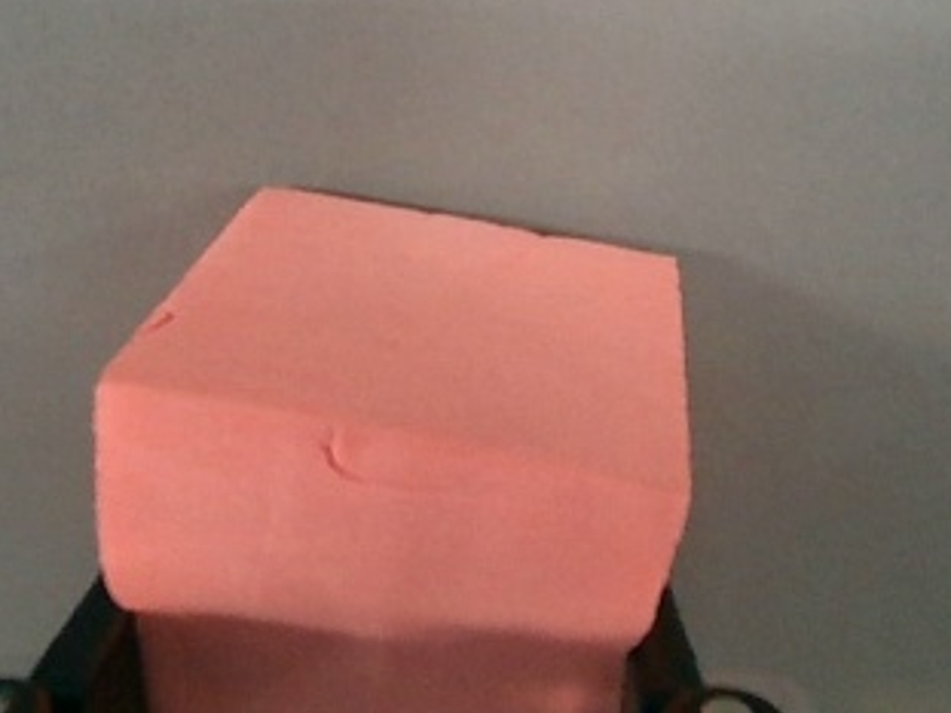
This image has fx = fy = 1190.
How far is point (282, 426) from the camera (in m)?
0.119
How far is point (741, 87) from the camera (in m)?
0.169
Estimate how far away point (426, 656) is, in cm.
13.0
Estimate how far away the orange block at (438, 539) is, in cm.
12.4
